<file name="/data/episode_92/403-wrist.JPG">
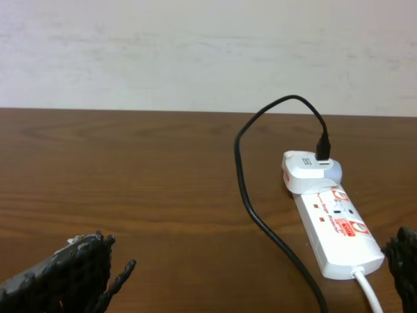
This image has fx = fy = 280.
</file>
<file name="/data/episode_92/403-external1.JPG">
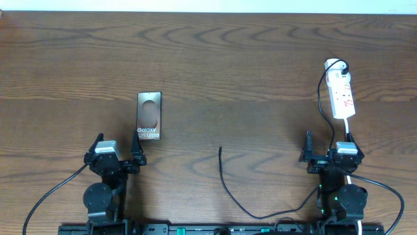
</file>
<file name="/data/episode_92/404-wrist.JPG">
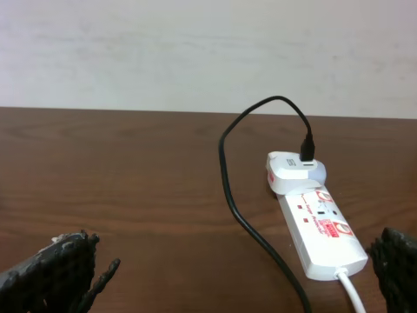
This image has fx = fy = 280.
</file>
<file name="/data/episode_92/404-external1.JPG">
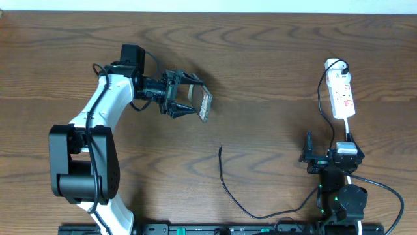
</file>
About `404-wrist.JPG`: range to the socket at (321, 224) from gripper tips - 24 cm
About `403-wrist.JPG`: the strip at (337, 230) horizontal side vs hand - right
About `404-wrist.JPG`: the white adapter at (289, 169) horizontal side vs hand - right
